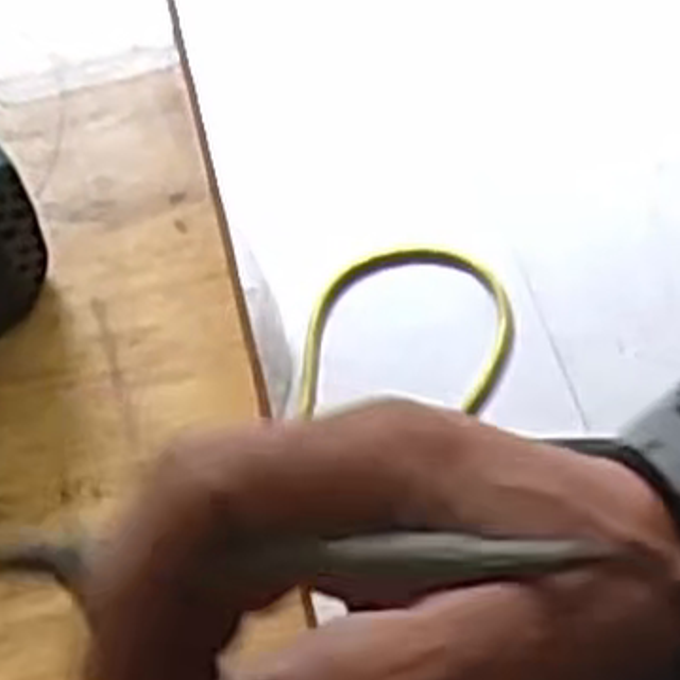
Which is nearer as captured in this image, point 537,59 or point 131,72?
point 131,72

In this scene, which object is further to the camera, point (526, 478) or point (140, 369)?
point (140, 369)

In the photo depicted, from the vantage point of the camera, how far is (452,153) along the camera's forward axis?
5.177 feet

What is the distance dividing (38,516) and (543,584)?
0.19 m

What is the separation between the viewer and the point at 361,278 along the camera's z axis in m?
1.12

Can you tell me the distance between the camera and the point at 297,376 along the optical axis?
107.5 cm

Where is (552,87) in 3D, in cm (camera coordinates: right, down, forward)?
(22.9, -27.2, 152.6)

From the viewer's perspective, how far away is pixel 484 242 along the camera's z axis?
5.358 feet

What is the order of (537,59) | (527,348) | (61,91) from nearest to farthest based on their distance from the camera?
(61,91)
(527,348)
(537,59)

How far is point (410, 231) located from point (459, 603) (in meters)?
1.36

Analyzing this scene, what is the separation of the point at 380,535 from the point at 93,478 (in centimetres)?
15.7

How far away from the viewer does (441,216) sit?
5.323 feet

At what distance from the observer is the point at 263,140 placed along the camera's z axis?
5.222 feet

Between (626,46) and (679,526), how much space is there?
1270 millimetres

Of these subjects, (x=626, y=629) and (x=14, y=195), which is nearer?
(x=626, y=629)

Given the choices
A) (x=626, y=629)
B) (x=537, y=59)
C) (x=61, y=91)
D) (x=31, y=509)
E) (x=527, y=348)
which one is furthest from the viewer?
(x=537, y=59)

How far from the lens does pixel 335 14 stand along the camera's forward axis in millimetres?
1513

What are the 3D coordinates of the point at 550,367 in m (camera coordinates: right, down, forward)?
(0.159, 0.020, 1.074)

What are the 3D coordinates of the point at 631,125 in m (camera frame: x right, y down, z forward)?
(0.325, -0.239, 1.574)

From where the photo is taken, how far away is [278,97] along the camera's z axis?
1566 millimetres

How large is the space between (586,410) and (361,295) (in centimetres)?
19.5

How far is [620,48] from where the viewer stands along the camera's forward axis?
59.68 inches

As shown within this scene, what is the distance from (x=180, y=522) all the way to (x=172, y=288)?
18.7 centimetres
